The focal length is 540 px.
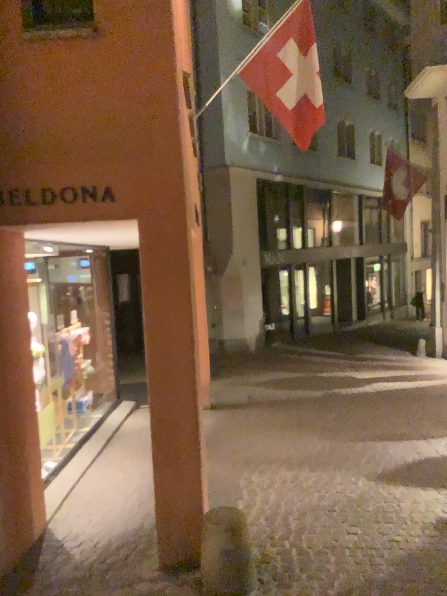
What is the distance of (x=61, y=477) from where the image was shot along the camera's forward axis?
4808 millimetres

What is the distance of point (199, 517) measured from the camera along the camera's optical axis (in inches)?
127

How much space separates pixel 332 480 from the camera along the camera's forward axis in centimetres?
477

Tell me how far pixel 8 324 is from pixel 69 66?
63.2 inches

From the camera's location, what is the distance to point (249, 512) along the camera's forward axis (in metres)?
4.14

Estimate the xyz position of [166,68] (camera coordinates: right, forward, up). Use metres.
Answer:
(-0.32, 3.05, 1.30)

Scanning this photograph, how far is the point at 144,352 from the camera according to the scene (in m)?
3.19

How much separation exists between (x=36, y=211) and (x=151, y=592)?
227 centimetres

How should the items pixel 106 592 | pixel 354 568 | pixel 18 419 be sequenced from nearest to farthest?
pixel 106 592, pixel 354 568, pixel 18 419

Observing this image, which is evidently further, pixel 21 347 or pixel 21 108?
pixel 21 347

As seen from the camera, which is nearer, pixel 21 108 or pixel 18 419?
pixel 21 108

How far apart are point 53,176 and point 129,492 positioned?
2.77 metres

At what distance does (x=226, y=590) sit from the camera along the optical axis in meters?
3.00

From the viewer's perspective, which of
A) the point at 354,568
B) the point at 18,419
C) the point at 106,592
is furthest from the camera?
the point at 18,419

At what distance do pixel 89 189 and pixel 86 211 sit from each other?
0.13 m

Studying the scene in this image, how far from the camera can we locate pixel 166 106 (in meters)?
3.08

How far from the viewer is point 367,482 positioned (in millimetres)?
4705

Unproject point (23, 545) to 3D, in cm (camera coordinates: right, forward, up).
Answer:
(-132, 356, -164)

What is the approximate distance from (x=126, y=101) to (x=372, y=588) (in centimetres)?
309

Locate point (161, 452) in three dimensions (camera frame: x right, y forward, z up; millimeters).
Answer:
(-369, 3223, -924)

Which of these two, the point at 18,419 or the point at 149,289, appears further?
the point at 18,419

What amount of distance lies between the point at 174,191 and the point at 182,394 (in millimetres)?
1192

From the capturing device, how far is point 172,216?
3120 mm
